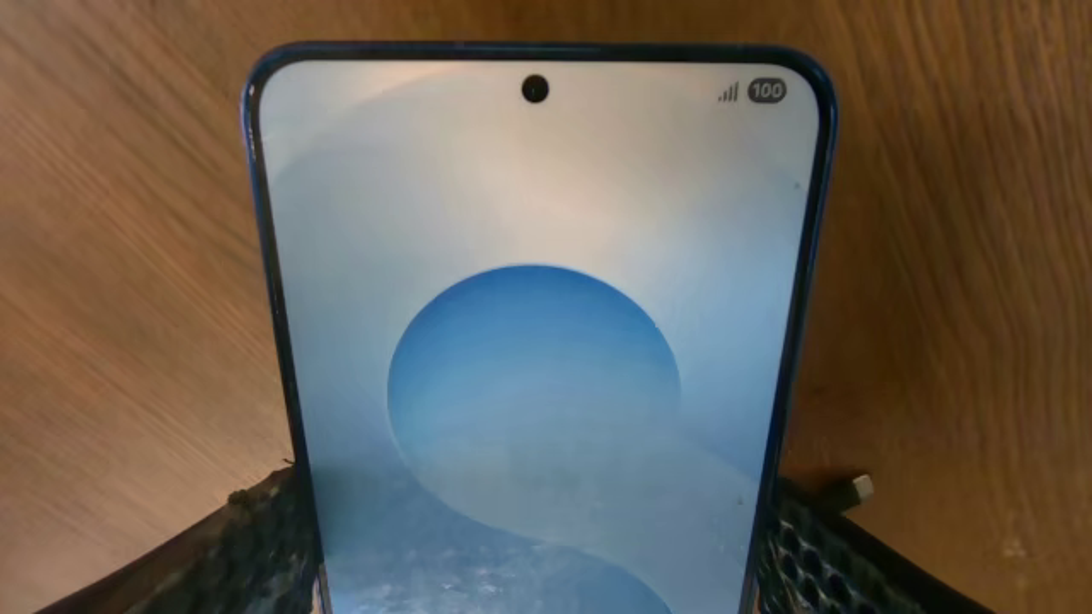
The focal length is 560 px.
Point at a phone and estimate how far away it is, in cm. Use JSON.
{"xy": [538, 324], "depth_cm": 7.7}
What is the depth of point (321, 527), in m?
0.088
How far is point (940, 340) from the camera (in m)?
0.187
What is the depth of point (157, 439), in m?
0.190
